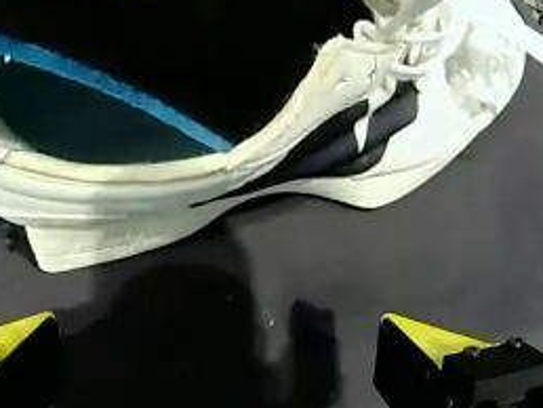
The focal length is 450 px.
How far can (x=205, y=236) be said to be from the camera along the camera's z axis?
201 millimetres

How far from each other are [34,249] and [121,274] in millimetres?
40

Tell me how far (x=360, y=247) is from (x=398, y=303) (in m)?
0.035

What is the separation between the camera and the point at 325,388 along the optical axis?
0.194 meters

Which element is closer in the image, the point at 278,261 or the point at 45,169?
the point at 45,169

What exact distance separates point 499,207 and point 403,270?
0.077 m

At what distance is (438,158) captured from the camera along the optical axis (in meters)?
0.202

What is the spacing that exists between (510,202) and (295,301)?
0.472ft

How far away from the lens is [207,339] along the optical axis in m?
0.189

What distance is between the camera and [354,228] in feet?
0.710

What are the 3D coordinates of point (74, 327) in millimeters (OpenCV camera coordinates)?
(-85, 57, 178)

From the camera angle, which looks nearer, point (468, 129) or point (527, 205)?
point (468, 129)

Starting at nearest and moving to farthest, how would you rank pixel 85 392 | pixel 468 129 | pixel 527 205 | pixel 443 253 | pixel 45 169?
pixel 45 169 < pixel 85 392 < pixel 468 129 < pixel 443 253 < pixel 527 205

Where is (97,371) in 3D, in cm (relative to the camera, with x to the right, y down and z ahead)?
(-7.3, 7.5, 17.5)

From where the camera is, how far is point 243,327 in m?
0.194

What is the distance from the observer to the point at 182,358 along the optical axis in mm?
185

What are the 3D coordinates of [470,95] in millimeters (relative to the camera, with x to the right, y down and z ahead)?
(93, -47, 188)

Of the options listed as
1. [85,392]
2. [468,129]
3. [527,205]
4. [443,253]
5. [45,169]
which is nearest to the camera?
[45,169]

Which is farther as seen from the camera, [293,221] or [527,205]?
[527,205]

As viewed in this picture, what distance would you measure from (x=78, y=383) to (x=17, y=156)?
0.116m

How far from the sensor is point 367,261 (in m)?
0.213

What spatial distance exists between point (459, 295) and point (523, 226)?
6.4cm

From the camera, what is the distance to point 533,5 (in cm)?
85.4
